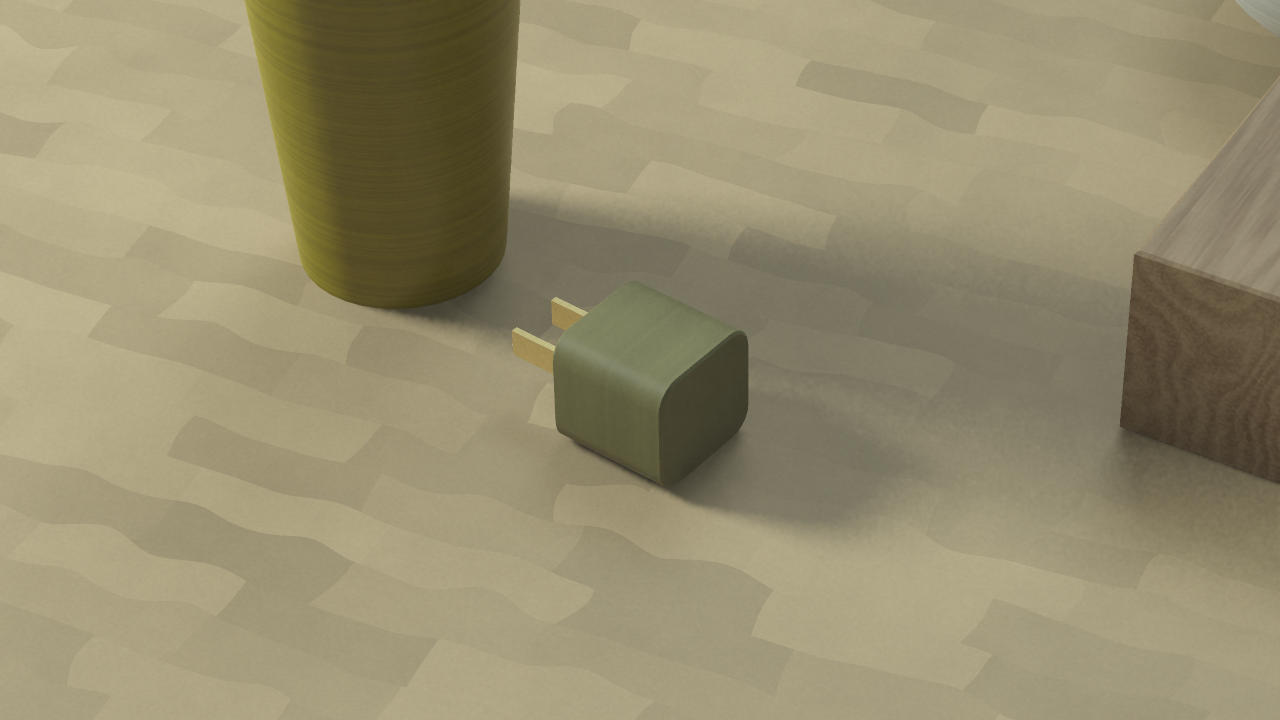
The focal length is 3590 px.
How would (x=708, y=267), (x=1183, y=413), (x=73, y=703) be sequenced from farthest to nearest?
1. (x=708, y=267)
2. (x=1183, y=413)
3. (x=73, y=703)

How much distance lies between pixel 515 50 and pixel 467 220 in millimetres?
38

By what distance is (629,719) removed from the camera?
0.68 m

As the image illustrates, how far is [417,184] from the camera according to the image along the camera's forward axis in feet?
2.46

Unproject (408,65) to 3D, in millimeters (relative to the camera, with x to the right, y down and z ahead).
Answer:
(-47, -60, 729)

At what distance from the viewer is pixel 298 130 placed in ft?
2.46

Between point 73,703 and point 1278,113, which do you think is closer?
point 73,703

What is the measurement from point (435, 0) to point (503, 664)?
0.14 metres

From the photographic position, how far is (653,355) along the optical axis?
0.72 m

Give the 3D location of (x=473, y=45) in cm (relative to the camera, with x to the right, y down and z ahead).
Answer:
(-3.4, -6.4, 73.4)

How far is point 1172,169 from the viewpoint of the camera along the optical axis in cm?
80.9

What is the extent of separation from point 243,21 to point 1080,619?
0.28 m

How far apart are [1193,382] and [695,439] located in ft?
0.33

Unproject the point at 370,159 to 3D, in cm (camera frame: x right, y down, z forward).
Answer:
(-5.6, -4.2, 74.5)

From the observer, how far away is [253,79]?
844 millimetres

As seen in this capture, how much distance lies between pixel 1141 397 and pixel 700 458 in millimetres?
91

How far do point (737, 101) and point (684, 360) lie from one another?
5.20 inches

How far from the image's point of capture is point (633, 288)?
0.73 m

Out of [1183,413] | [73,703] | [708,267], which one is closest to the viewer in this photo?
[73,703]

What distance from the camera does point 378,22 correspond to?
72.0 cm

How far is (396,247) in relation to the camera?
2.501 ft
